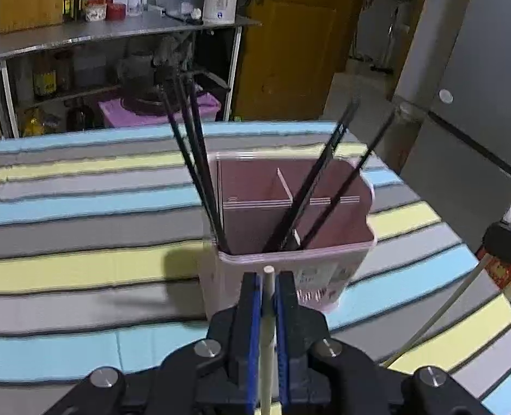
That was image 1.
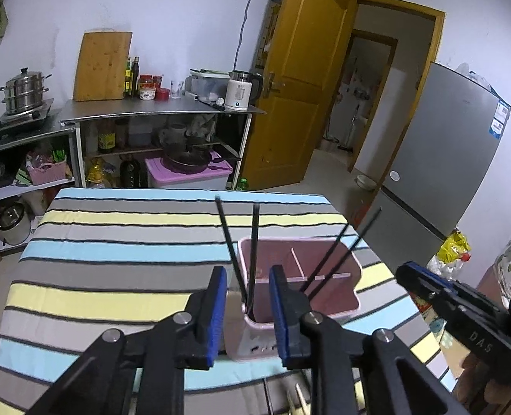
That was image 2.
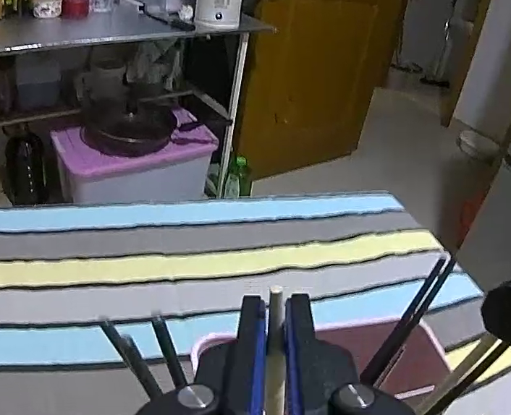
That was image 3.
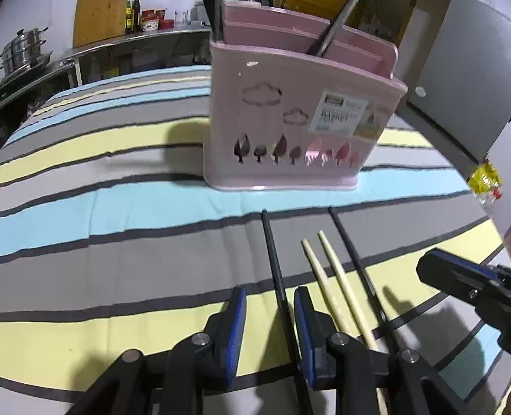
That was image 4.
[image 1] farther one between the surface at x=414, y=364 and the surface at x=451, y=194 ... The surface at x=451, y=194.
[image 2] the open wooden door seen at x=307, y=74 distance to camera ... 1.571m.
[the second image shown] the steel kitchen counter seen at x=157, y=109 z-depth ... 1.048m.
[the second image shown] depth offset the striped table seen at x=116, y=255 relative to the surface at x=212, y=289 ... 0.242m.
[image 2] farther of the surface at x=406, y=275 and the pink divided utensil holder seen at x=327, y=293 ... The pink divided utensil holder seen at x=327, y=293.
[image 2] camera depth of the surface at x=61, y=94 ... 0.922m.
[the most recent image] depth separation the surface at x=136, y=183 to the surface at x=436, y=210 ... 0.038m.
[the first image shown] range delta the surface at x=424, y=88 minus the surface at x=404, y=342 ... 2.333m.
